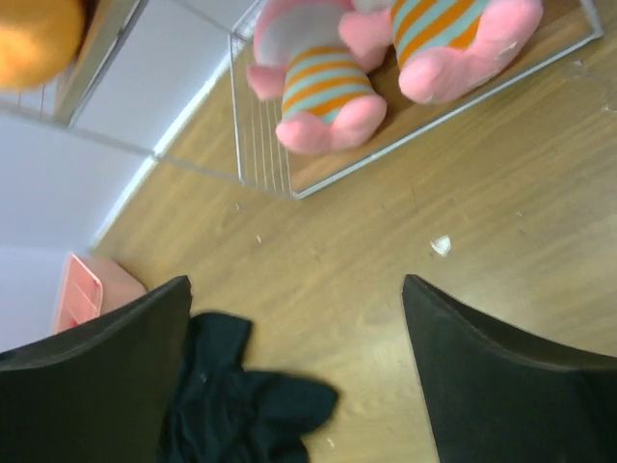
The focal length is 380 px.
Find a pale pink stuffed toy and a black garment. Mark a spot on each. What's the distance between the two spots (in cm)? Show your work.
Pale pink stuffed toy: pixel (333, 110), depth ≈ 31.9 cm
Black garment: pixel (229, 415), depth ≈ 44.0 cm
Gap across the image ≈ 33.6 cm
Depth gap = 44.0 − 31.9 = 12.1 cm
Distance = √(gap across the image² + depth gap²) = √(33.6² + 12.1²) = 35.7 cm
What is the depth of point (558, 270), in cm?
25.5
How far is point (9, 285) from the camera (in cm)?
84.7
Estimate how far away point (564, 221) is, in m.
0.26
